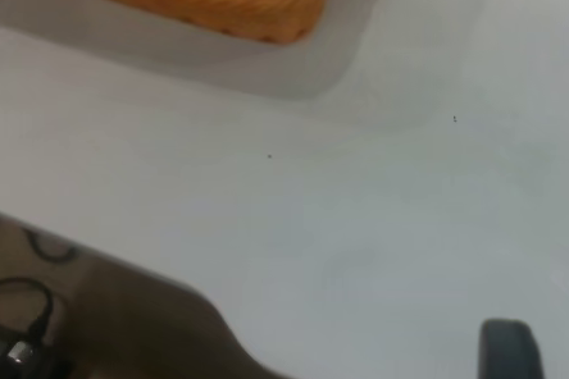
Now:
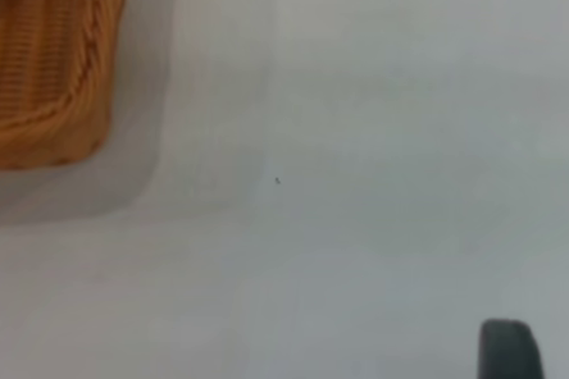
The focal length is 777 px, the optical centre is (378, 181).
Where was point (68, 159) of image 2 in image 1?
[273, 39]
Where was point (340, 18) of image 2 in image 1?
out of view
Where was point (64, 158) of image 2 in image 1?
[271, 37]
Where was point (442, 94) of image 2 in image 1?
out of view
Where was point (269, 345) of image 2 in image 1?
[405, 270]
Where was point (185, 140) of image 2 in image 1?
[381, 53]
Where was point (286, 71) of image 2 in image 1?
[497, 13]
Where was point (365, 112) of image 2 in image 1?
[563, 77]
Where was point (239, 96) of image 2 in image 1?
[444, 26]
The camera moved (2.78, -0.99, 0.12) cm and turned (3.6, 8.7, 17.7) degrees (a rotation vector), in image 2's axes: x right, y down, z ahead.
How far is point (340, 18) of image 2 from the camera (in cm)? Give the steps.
In image 1: out of view, so can't triangulate
Estimated depth ≈ 51.4 cm
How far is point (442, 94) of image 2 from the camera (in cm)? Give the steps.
In image 1: out of view, so can't triangulate
Estimated depth ≈ 49.2 cm
